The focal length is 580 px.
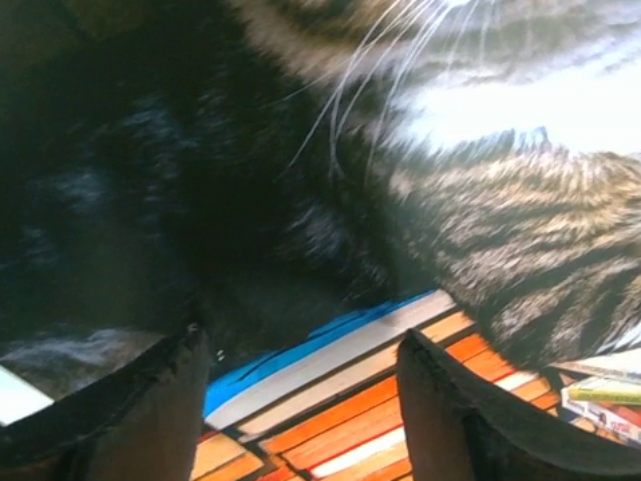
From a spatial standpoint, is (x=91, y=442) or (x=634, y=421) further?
(x=634, y=421)

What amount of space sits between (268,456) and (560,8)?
5.94 inches

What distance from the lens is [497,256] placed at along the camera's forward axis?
144 millimetres

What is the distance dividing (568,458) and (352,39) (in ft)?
0.260

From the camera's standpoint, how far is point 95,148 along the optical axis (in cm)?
11.7

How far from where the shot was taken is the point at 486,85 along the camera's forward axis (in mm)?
117

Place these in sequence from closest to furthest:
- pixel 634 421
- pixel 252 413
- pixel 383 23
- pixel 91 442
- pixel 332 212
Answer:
pixel 91 442, pixel 383 23, pixel 332 212, pixel 252 413, pixel 634 421

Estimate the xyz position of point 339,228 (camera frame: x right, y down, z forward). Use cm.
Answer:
(0.4, -0.3, 13.5)

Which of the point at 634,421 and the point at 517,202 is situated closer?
the point at 517,202

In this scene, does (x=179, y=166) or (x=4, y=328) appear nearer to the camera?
(x=179, y=166)

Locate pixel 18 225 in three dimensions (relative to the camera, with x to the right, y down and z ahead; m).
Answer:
(-0.067, -0.003, 0.126)

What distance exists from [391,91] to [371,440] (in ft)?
0.389

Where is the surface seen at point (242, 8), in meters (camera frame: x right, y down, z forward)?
(-0.014, -0.041, 0.104)

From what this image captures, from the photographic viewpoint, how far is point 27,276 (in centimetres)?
13.5

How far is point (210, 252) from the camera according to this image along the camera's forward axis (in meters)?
0.136

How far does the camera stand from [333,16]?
0.107 meters

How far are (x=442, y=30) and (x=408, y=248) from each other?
0.051 metres

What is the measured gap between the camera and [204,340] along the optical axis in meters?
0.145

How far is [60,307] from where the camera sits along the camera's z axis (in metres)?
0.141

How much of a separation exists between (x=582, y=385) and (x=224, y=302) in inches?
4.54

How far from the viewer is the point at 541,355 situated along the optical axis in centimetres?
16.8

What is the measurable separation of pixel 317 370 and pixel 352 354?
0.011m

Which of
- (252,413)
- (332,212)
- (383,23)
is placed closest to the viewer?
(383,23)
